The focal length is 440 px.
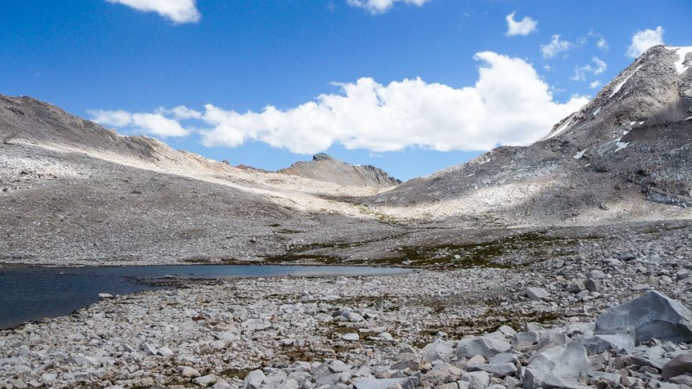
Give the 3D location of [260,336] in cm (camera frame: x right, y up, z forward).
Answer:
(-342, -568, 1713)

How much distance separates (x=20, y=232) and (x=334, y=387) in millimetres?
64715

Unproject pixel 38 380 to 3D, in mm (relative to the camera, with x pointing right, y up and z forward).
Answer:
(-9271, -5596, 12640)

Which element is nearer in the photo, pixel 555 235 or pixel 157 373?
pixel 157 373

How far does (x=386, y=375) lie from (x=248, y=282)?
27982mm

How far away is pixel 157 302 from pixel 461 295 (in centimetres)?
1839

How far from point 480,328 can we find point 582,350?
786cm

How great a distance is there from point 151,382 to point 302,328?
7361 mm

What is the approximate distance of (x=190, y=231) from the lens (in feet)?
238

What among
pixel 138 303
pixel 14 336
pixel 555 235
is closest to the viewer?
pixel 14 336

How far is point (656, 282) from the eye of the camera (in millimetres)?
21764

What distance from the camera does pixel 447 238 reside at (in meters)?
70.7

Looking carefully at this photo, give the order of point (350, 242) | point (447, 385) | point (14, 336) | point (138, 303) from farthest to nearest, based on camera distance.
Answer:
1. point (350, 242)
2. point (138, 303)
3. point (14, 336)
4. point (447, 385)

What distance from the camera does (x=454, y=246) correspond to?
63037mm

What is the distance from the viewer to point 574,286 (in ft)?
73.0

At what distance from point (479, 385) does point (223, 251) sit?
5772 cm

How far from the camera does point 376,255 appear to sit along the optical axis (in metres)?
61.3

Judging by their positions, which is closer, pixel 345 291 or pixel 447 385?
pixel 447 385

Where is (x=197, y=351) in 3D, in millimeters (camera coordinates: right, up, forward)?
(-5355, -5650, 15339)

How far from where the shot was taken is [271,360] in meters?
14.4

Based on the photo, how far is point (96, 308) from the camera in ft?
81.7

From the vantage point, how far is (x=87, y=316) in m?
22.2

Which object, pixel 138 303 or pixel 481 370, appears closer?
pixel 481 370
